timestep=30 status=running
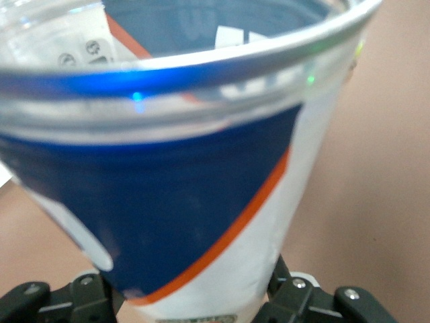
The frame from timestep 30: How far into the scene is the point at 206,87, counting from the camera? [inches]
It's roughly 5.2 in from the lens.

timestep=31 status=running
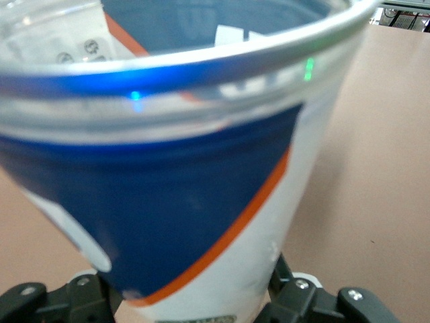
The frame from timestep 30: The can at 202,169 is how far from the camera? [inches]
Roughly 3.4 in.

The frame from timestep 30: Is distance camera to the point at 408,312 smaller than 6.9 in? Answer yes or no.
No

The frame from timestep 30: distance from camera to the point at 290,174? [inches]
Looks like 8.4 in.

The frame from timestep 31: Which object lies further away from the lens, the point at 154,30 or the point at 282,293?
It's the point at 154,30.

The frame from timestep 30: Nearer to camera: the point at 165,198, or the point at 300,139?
The point at 165,198 is nearer.

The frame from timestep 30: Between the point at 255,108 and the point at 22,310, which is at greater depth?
The point at 255,108, it's more distant.

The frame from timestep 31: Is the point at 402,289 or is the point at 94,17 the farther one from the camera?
Probably the point at 402,289.

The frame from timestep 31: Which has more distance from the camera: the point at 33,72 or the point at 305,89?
My answer is the point at 305,89.

